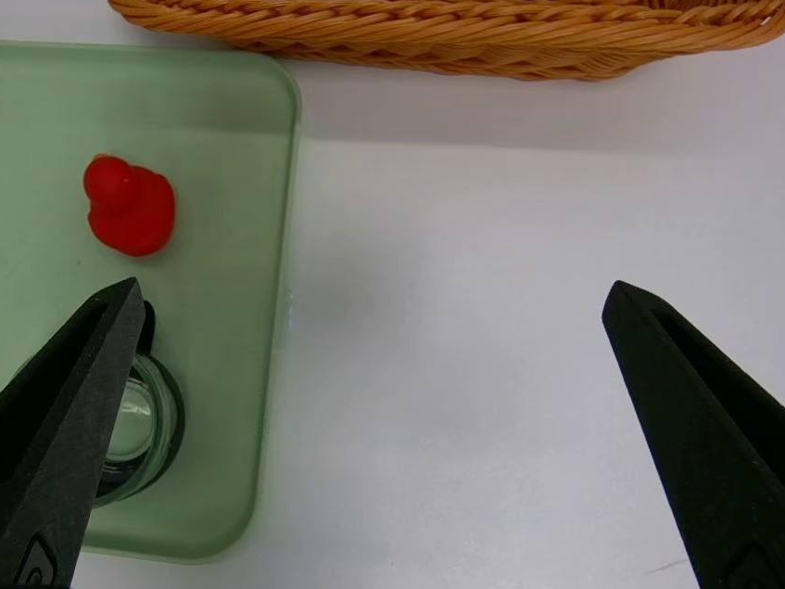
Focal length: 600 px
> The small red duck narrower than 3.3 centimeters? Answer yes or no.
no
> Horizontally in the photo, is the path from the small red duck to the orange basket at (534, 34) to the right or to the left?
right
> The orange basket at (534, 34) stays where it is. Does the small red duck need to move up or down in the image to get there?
up
